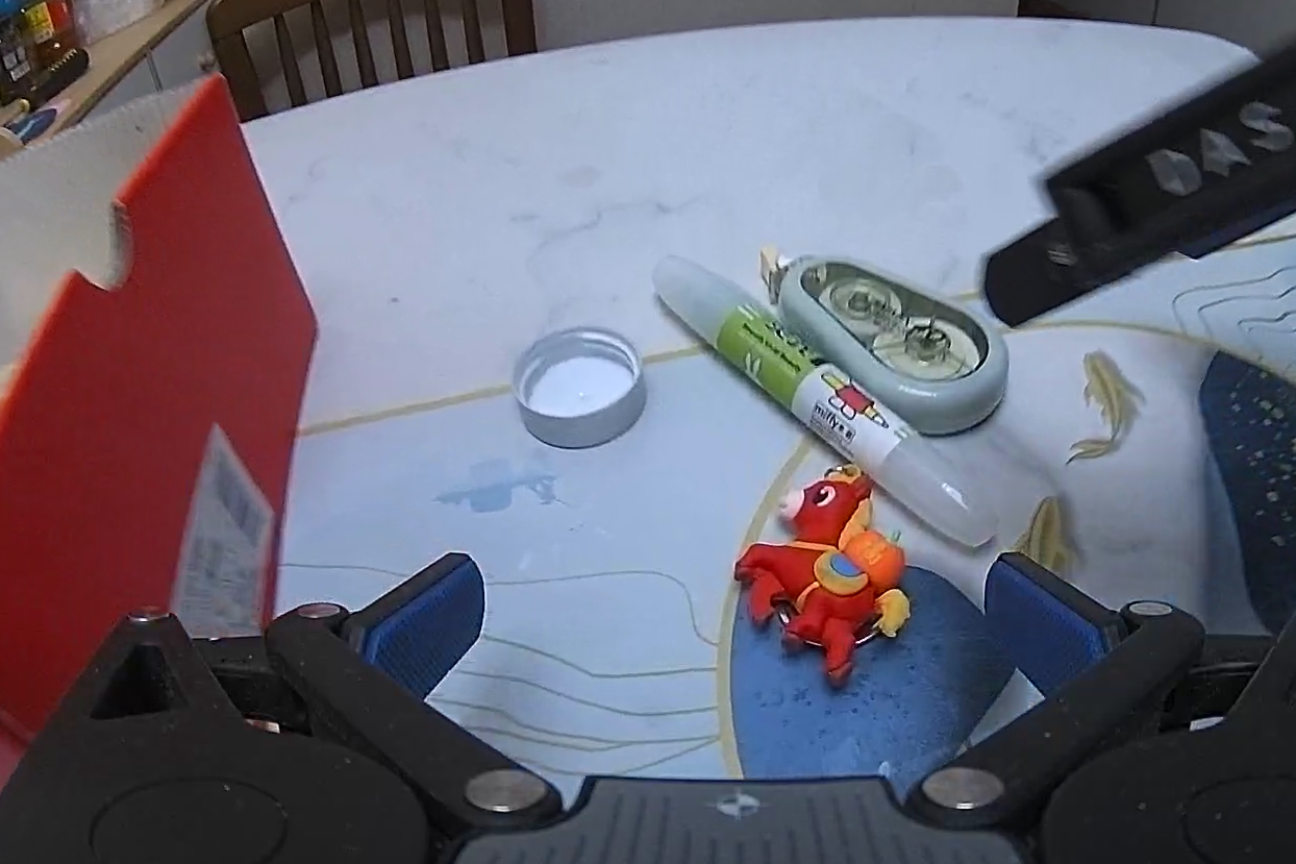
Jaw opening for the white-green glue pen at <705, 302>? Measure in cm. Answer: 1.8 cm
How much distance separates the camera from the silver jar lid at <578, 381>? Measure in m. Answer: 0.241 m
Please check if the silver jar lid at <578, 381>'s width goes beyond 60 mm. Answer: No
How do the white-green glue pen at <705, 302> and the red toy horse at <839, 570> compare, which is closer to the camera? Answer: The red toy horse
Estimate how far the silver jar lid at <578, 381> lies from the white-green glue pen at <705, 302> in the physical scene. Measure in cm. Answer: 4.8 cm
